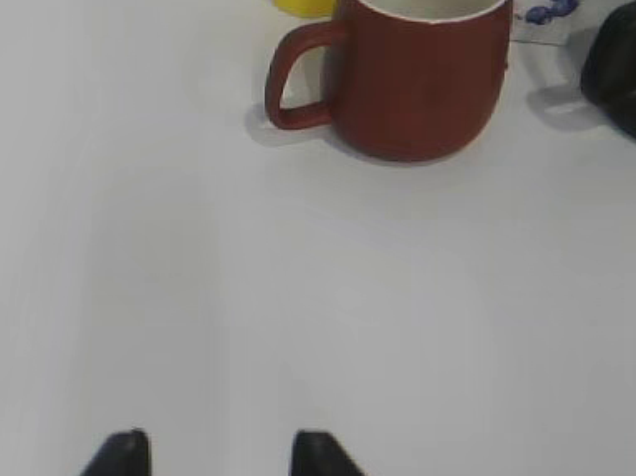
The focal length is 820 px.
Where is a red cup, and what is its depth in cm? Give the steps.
Pixel: (415, 40)
Opposite edges: (329, 21), (504, 74)
Apparent span = √((504 − 329)² + (74 − 21)²) = 183 px
True span ≈ 8.7 cm
Distance from the camera = focal length × true span / apparent span = 820 × 8.7 / 183 = 39.0 cm
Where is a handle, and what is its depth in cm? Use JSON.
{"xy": [628, 49], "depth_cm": 38.6}
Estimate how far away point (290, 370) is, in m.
0.334
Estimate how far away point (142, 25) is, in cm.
51.3
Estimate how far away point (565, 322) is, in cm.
34.6
